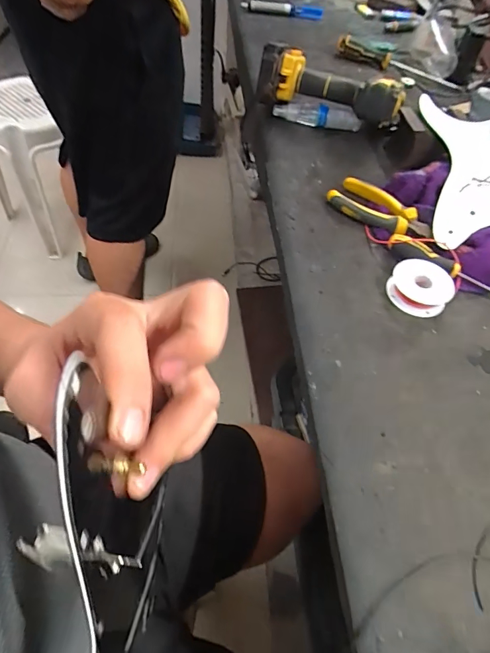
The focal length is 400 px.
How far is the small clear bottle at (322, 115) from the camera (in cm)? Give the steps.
Opposite edges: (272, 112), (362, 123)
Actual size ≈ 14.0 cm
Apparent size = √((362 − 272)² + (123 − 112)²) = 91 px
Depth = focal length × actual size / apparent size = 400 × 14.0 / 91 = 61.5 cm
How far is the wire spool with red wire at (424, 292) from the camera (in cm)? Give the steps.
Opposite edges: (385, 288), (455, 288)
Actual size ≈ 7.5 cm
Apparent size = 455 − 385 = 70 px
Depth = focal length × actual size / apparent size = 400 × 7.5 / 70 = 42.9 cm
